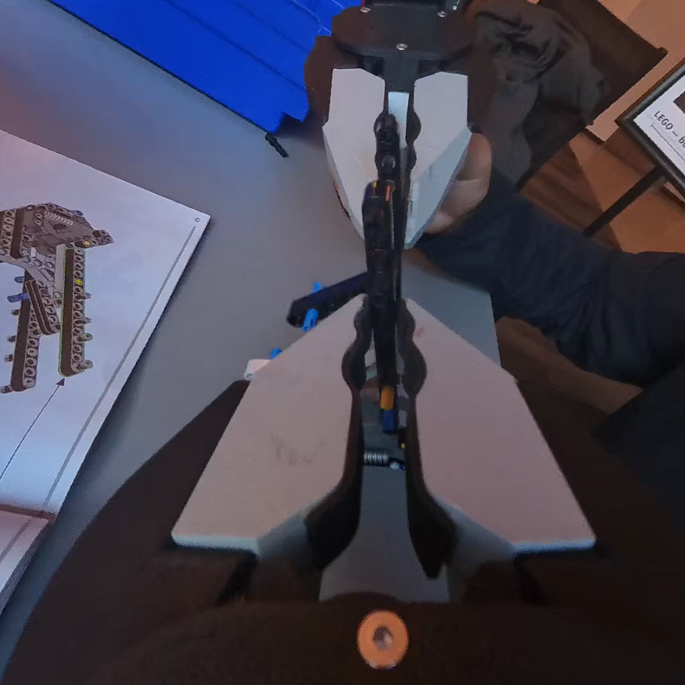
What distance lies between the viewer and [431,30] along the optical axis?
21.1 cm

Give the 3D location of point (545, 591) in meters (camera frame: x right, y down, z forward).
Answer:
(0.028, 0.034, 0.056)

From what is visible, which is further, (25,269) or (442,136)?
(25,269)

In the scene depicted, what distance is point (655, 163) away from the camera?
785 mm

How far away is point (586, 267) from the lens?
0.379m

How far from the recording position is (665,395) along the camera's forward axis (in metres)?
0.295

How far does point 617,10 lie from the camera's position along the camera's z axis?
4162mm

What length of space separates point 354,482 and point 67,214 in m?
0.247

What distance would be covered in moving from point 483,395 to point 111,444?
166 mm

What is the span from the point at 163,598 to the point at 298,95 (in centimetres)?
38.0

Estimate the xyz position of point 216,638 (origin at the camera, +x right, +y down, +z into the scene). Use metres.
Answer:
(-0.014, 0.034, 0.052)

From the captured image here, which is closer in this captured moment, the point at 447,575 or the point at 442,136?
the point at 442,136

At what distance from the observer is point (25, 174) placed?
0.253 meters

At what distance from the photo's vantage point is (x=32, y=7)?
34.4cm

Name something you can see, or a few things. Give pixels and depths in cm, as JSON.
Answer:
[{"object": "long black Lego beam assembly", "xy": [380, 266], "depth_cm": 12.4}, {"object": "open instruction booklet", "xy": [42, 299], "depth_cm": 21.7}, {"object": "dark sleeve", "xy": [649, 299], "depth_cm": 34.5}]

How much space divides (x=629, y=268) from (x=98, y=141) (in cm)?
43.1

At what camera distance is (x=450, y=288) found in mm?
379
